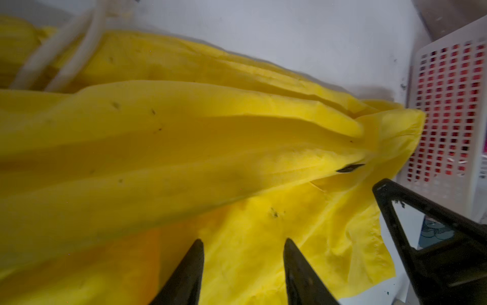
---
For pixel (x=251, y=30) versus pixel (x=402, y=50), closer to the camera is pixel (x=251, y=30).
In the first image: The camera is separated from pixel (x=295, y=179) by 5.2 inches.
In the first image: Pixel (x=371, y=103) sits 10.2 inches from the camera.
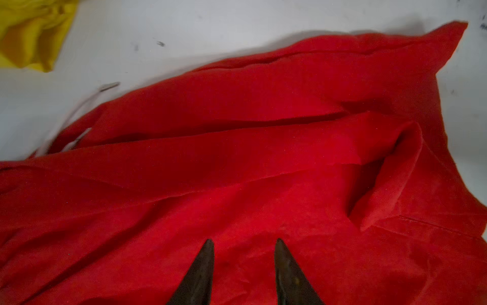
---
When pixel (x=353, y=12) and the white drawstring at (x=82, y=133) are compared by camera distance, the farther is pixel (x=353, y=12).
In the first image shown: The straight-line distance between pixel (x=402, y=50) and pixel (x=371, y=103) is 6.6 inches.
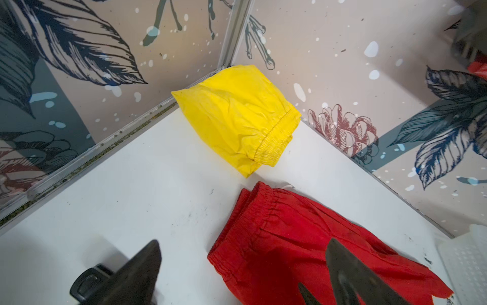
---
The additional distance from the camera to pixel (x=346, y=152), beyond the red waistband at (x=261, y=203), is 11.2 inches.
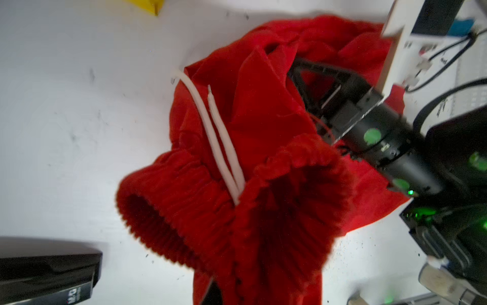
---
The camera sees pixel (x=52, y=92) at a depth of 6.2 inches.
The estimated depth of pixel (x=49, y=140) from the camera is 6.4 inches.
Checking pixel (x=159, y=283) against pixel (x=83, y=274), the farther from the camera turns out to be pixel (x=159, y=283).
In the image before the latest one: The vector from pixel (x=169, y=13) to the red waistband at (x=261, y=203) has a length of 15.0 inches.
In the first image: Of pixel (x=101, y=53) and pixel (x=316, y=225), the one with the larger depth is pixel (x=316, y=225).
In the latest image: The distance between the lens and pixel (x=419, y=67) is 6.5 inches.
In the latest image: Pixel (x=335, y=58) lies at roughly 9.2 inches from the camera.
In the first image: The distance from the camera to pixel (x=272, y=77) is 6.1 inches.
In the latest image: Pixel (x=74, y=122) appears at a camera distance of 6.5 inches.
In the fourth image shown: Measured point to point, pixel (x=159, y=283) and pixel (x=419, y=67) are 14.6 inches apart.
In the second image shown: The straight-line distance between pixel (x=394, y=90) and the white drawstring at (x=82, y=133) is 13.6 inches.
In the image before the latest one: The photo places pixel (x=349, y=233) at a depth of 14.6 inches.
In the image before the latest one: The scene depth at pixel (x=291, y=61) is 21.0 inches.
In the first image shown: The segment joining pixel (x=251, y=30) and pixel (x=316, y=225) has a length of 7.3 inches.
